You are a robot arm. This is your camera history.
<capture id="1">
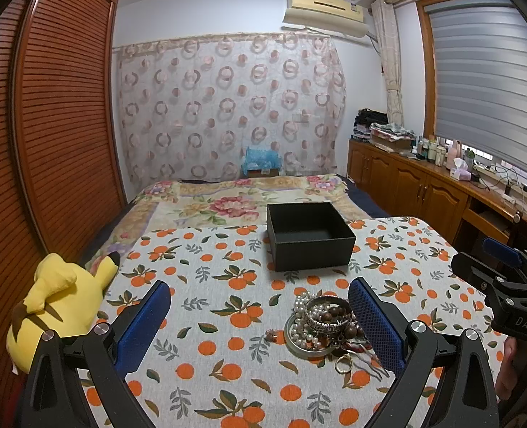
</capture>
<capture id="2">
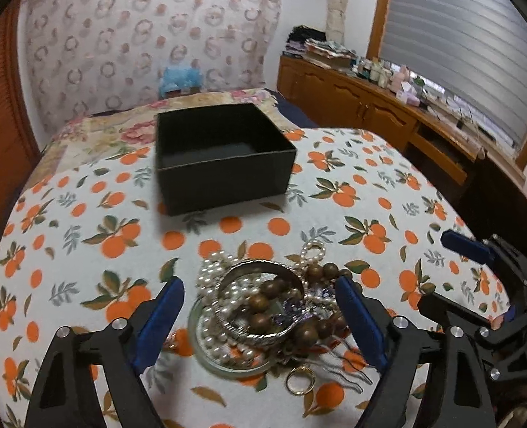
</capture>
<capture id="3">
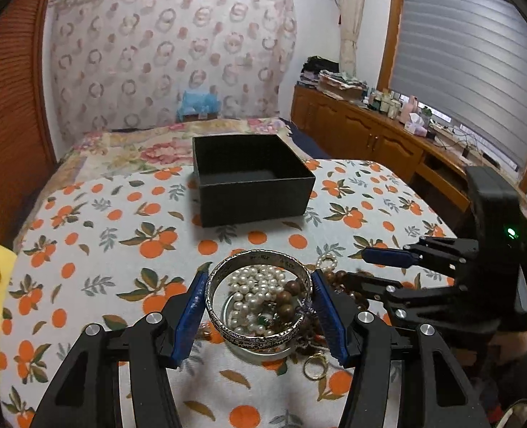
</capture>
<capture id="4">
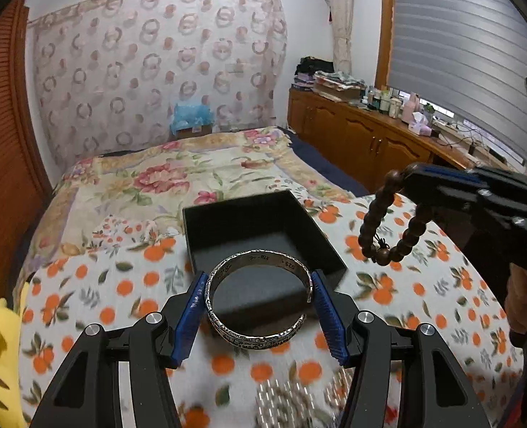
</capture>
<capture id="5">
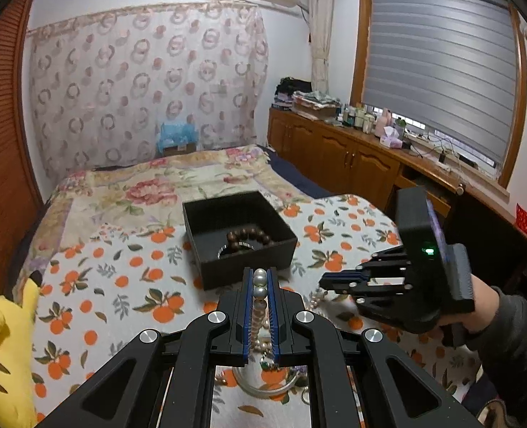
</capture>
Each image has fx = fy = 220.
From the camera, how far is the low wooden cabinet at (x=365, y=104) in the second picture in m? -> 1.24 m.
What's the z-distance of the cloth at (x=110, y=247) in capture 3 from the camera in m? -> 0.20 m.
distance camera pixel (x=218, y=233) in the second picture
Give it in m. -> 0.20 m.
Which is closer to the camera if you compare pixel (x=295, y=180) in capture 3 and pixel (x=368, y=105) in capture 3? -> Pixel (x=295, y=180) in capture 3.
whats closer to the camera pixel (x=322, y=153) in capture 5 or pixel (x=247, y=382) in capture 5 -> Pixel (x=247, y=382) in capture 5.
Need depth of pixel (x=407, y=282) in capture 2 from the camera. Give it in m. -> 0.18 m.
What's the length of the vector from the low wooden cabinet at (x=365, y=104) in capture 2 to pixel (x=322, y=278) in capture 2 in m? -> 1.47 m.
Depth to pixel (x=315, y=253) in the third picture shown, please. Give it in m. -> 0.23 m.
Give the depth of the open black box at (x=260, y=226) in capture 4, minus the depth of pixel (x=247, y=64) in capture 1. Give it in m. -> -1.49 m.
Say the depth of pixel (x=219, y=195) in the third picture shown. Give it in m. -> 0.22 m.
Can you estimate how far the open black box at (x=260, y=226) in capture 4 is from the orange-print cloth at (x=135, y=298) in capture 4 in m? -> 0.17 m.
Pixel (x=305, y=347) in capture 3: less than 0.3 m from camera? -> Yes.
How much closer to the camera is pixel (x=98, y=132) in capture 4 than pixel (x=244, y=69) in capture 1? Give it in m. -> 0.37 m.
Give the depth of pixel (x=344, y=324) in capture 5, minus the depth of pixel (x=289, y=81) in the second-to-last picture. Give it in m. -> -1.70 m.
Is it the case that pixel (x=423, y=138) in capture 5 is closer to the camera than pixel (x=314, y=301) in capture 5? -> No.
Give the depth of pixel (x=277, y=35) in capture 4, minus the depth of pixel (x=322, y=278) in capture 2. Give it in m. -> 1.39 m.
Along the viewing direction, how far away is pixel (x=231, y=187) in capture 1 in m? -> 1.45 m.
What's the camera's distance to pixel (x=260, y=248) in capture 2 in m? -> 0.19 m.
